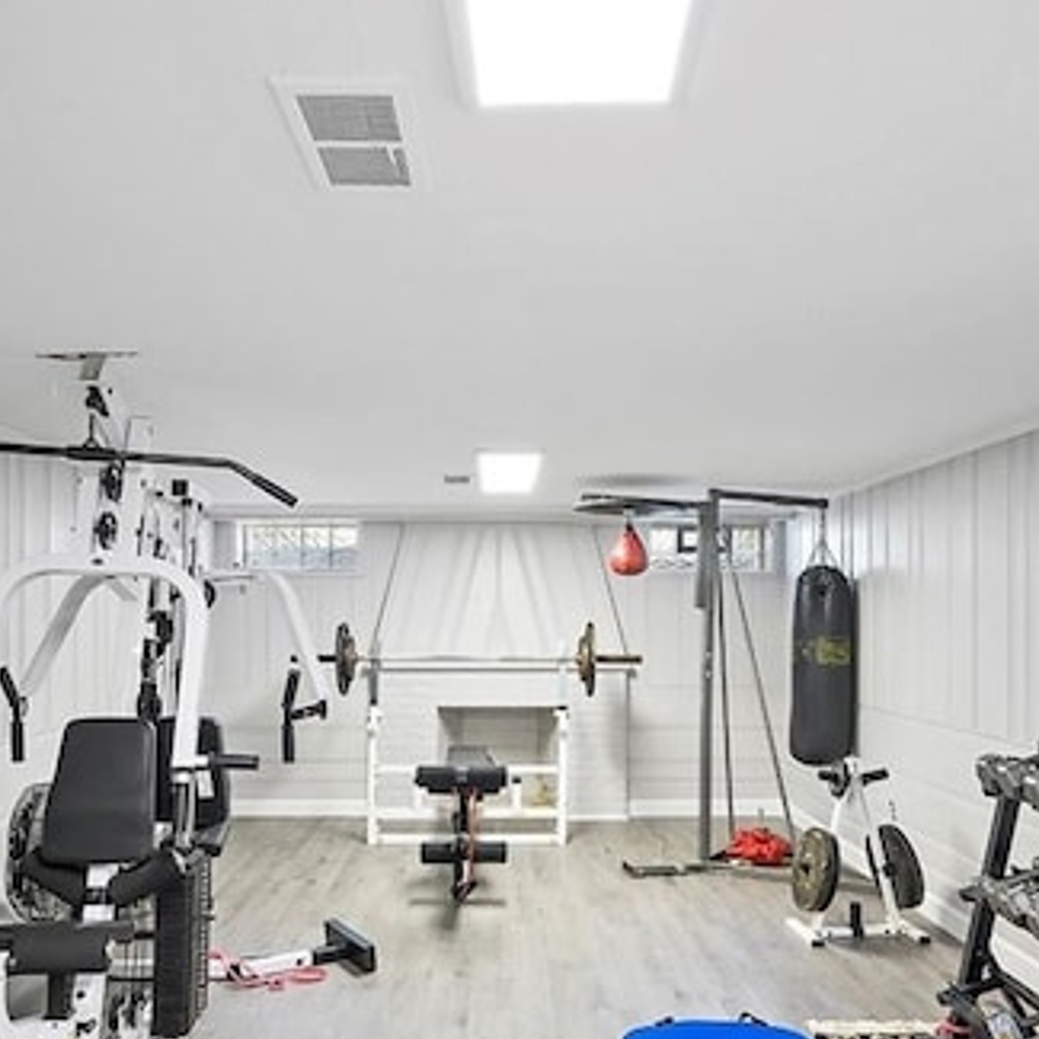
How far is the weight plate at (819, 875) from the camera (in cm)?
423.2
